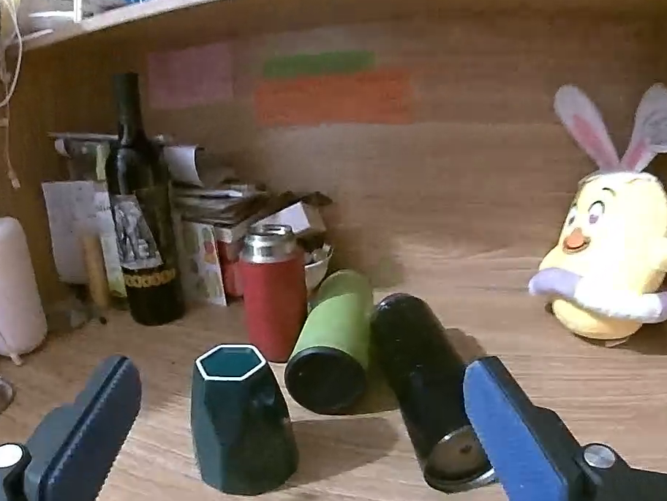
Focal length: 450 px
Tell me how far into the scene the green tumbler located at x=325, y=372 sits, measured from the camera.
34.2 cm
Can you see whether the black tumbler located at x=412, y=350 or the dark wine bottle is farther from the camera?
the dark wine bottle
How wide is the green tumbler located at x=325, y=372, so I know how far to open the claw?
6.0 cm
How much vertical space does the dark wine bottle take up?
26.3 cm
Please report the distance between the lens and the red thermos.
40.3 cm
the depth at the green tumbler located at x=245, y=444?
26.4 cm
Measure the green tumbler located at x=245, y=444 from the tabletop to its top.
8.9 cm
